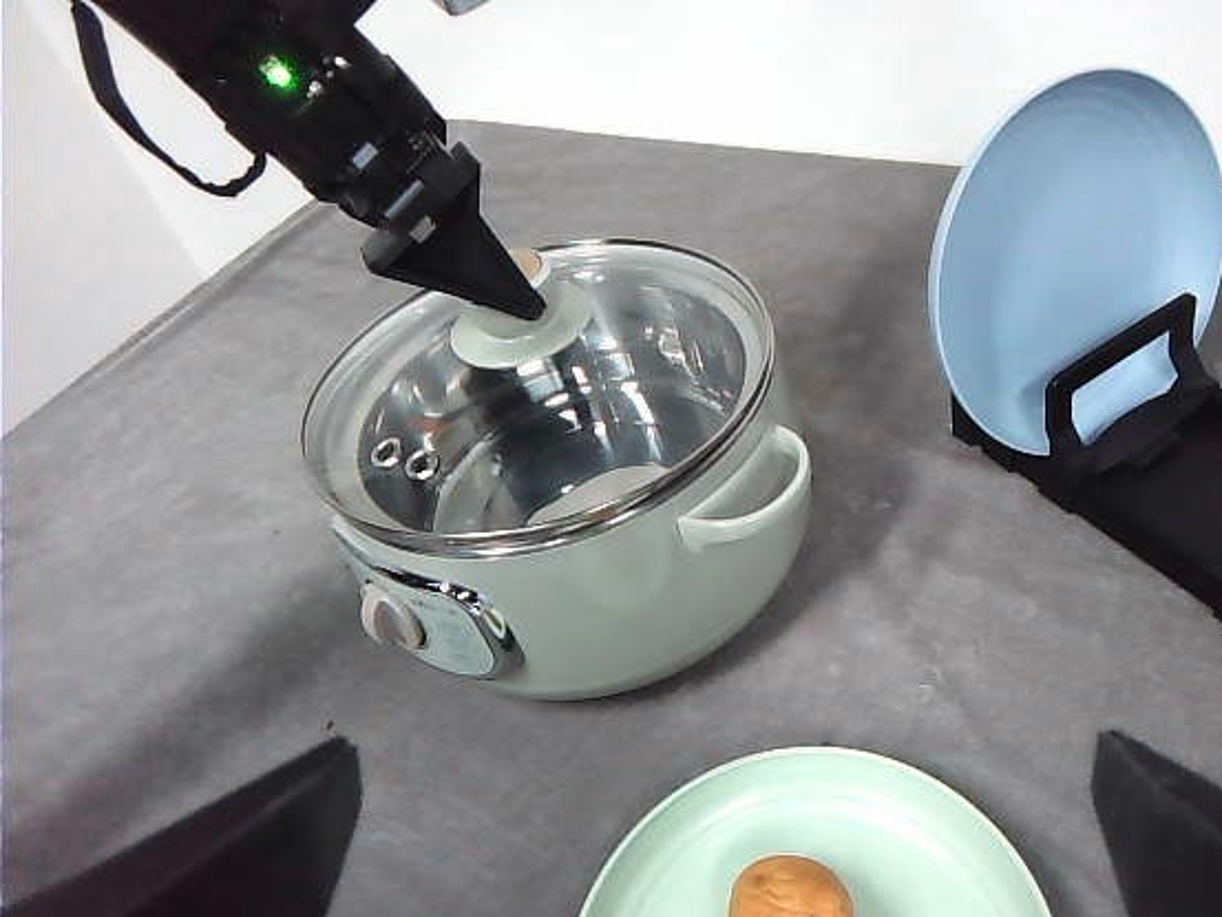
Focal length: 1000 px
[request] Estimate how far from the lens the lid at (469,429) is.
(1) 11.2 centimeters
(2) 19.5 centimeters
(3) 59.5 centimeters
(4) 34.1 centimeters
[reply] (3) 59.5 centimeters
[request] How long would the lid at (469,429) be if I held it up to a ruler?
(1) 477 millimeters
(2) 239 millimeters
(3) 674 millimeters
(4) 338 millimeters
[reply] (2) 239 millimeters
